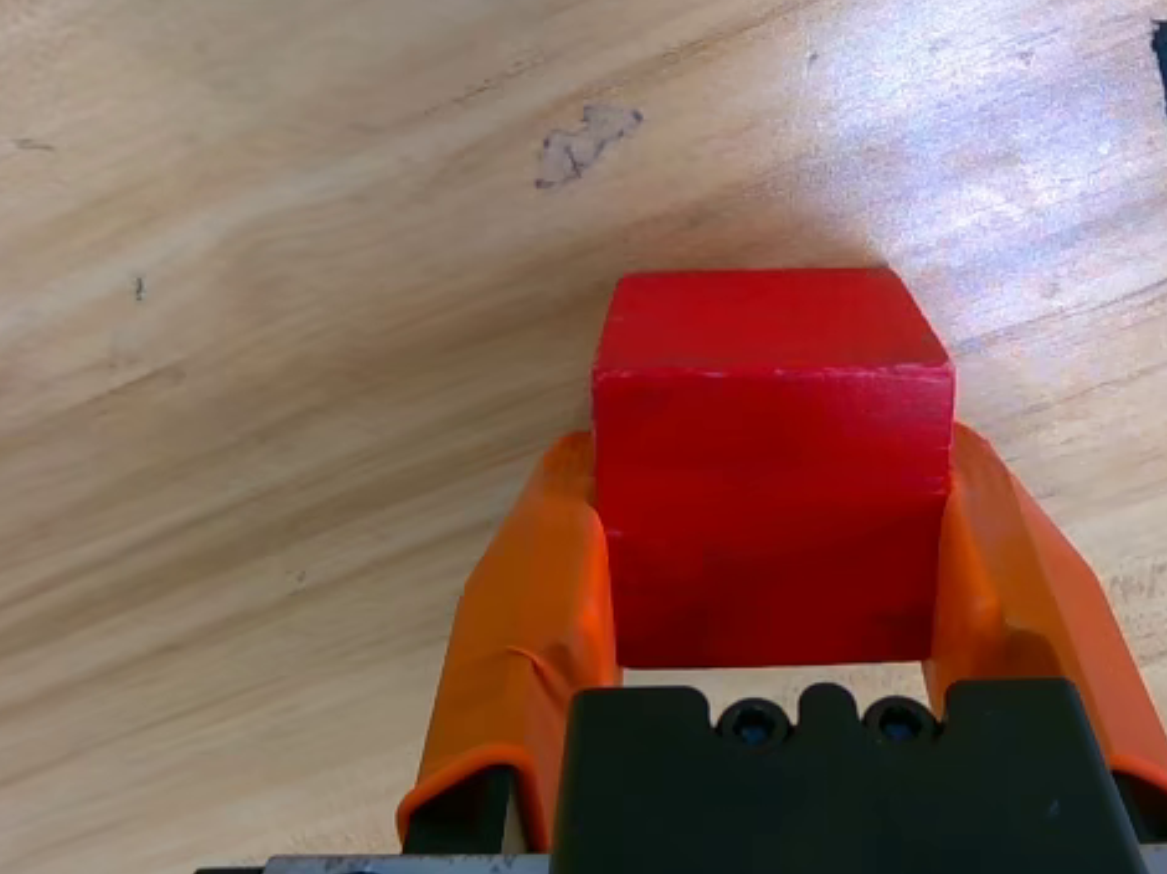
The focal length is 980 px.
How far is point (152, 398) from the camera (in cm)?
15.3
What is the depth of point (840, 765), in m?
0.074
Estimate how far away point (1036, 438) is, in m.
0.153
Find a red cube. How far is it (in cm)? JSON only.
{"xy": [770, 408], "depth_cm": 10.5}
